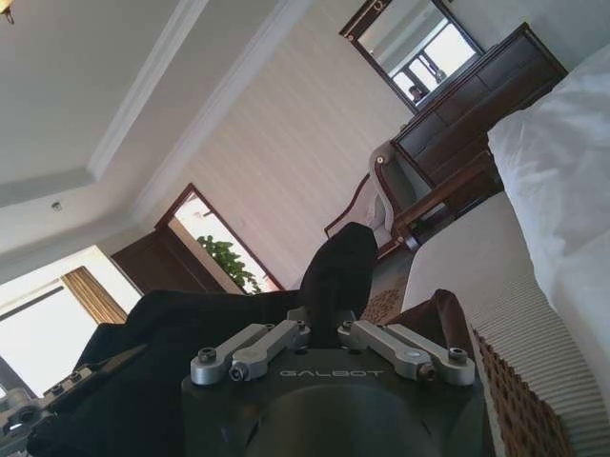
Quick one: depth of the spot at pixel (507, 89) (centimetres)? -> 258.0 centimetres
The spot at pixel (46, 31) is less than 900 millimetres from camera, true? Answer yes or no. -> no
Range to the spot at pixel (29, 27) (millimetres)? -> 1956 millimetres
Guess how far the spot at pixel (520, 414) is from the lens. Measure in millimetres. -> 377 millimetres
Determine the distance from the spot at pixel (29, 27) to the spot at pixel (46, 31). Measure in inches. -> 3.8 inches
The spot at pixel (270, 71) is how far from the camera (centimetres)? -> 362.6 centimetres
